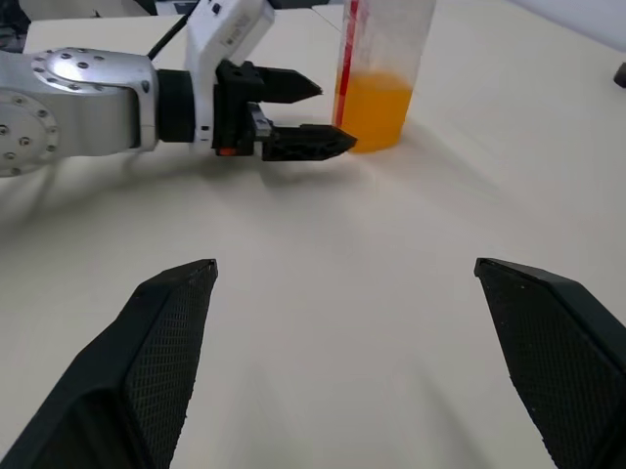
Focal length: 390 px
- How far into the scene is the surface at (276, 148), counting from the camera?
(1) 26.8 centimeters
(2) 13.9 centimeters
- 1
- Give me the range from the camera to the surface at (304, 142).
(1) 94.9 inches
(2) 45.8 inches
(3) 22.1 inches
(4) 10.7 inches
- 4
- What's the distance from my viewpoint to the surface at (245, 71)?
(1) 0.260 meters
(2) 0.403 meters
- 1
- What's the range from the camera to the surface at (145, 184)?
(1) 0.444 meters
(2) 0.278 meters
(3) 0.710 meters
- 2
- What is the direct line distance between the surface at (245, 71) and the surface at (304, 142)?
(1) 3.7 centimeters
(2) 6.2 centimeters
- 2
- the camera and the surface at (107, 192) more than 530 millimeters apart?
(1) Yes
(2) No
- 2
